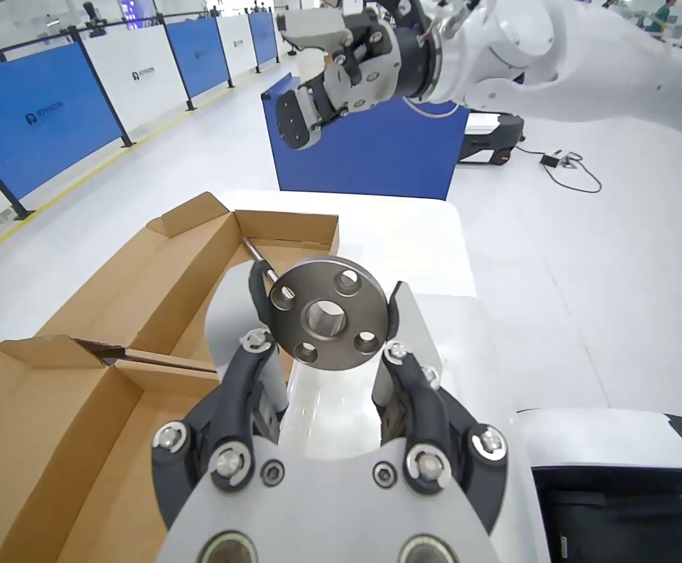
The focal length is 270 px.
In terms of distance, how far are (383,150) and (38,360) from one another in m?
0.959

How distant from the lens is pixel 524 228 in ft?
5.132

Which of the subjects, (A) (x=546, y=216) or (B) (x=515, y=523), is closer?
(B) (x=515, y=523)

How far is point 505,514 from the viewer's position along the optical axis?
0.785 feet

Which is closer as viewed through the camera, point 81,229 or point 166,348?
point 166,348

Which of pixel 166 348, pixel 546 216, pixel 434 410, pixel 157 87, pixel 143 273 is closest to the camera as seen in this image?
pixel 434 410

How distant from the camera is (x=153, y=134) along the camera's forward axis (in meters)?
3.159

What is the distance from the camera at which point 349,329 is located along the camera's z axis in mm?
124

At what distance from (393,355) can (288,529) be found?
0.177 ft

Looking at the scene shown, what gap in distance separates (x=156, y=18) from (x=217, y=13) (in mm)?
1437

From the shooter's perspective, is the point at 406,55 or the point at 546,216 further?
the point at 546,216

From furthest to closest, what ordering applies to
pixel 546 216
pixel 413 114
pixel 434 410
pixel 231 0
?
pixel 231 0 > pixel 546 216 > pixel 413 114 > pixel 434 410

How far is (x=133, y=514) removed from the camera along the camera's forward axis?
23.4 cm

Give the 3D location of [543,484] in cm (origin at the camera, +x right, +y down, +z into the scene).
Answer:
(20.7, 20.6, 25.6)

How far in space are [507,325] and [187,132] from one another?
3.842m

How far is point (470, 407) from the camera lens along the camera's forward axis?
0.312 metres

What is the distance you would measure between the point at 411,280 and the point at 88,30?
13.107ft

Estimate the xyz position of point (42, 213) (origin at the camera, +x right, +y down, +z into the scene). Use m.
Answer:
(-2.594, -0.598, 2.020)

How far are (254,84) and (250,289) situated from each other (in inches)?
232.98

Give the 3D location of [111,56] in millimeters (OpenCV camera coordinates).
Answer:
(-2392, -2361, 2457)

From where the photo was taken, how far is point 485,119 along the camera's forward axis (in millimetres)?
1884

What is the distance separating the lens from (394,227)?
56.7 centimetres

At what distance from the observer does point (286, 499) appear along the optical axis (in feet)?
0.170
